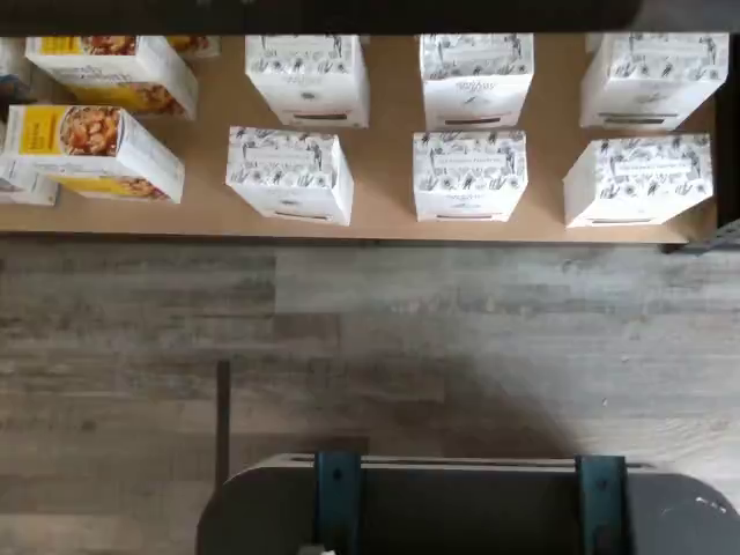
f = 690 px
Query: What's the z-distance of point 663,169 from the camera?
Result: That's 77.3 centimetres.
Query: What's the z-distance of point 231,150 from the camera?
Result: That's 78.4 centimetres.
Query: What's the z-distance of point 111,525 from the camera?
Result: That's 101.1 centimetres.
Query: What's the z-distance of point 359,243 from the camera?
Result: That's 102.4 centimetres.
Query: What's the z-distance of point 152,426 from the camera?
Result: That's 102.1 centimetres.
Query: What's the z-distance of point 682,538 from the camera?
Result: That's 61.2 centimetres.
